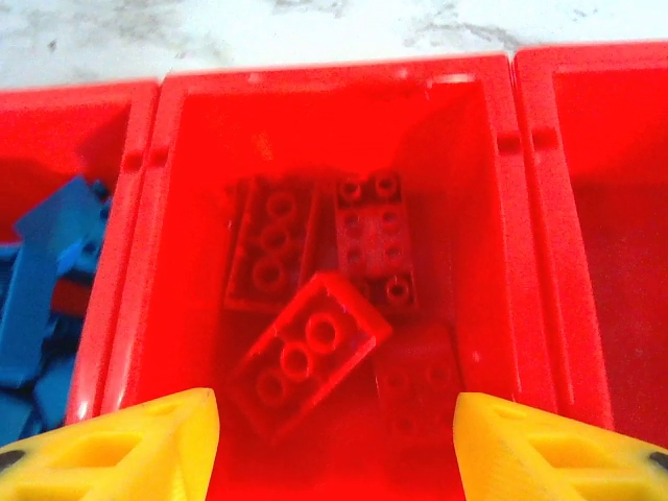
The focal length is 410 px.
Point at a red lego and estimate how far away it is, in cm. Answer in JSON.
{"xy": [328, 328], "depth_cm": 15.6}
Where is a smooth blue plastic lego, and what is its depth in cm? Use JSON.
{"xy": [52, 388], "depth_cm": 16.2}
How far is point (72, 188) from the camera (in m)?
0.190
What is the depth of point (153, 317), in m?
0.122
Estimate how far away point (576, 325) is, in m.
0.102
